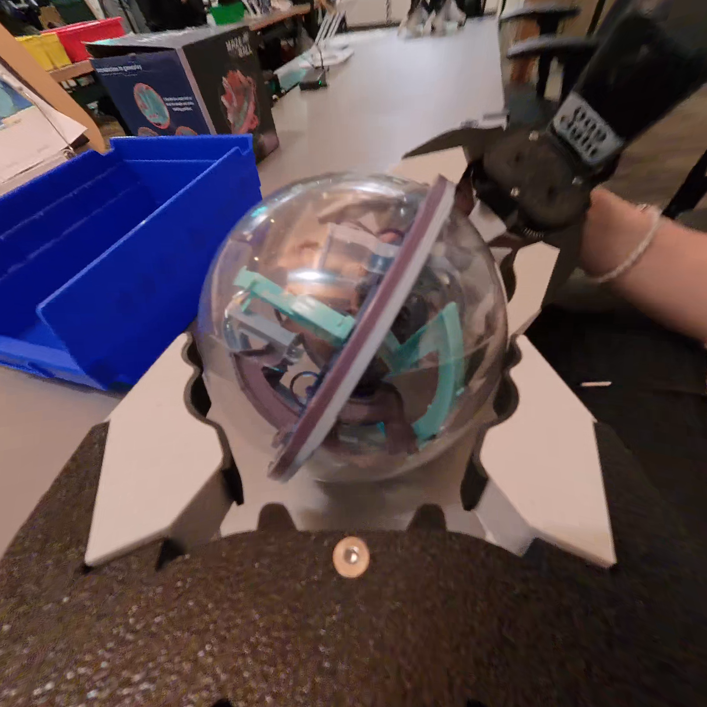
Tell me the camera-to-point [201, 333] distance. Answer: Point [201, 333] sits about 12.0 centimeters away.
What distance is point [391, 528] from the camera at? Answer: 17.8 centimeters, roughly.
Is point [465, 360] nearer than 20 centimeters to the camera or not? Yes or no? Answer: yes
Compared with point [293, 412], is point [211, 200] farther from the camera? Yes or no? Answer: yes
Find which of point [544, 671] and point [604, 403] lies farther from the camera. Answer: The farther one is point [604, 403].
